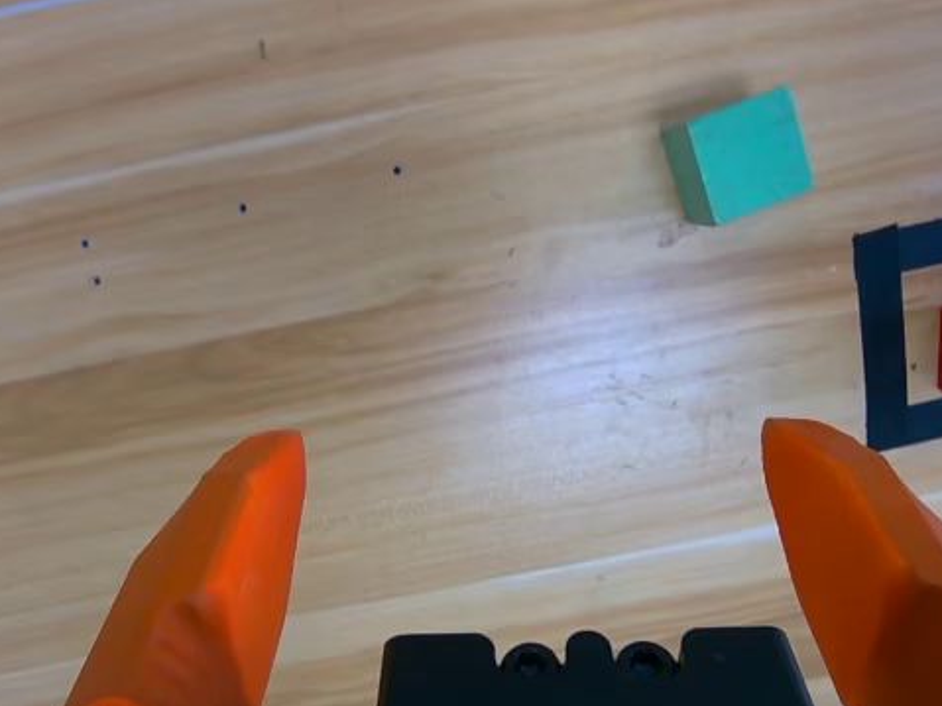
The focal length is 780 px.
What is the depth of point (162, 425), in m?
0.35
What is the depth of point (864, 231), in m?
0.34
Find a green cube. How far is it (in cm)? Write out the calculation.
Pixel: (736, 158)
Opposite edges: (723, 109), (757, 210)
Size in pixels = sqrt((757 - 723)^2 + (210 - 109)^2) = 107 px
True size: about 3.9 cm
Depth = focal length * true size / size in pixels = 780 * 3.9 / 107 = 28.4 cm
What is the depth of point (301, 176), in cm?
32.4
